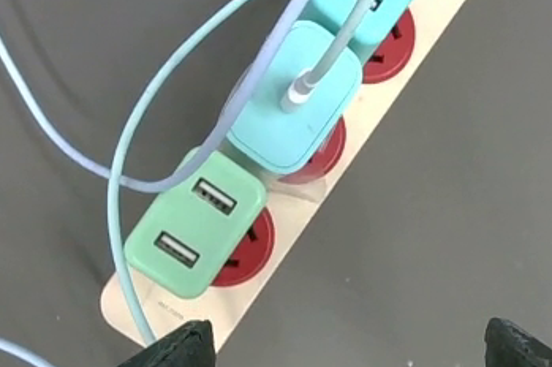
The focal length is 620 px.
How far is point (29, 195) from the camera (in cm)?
23.3
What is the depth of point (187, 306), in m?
0.21
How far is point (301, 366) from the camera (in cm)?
25.5
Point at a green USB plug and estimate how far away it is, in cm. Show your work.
Pixel: (193, 227)
Endpoints: (155, 280), (236, 164)
Size in pixels = √((236 - 155)² + (280 - 164)²) = 141 px
True size ≈ 4.0 cm
Depth = focal length · true size / size in pixels = 620 · 4.0 / 141 = 17.6 cm
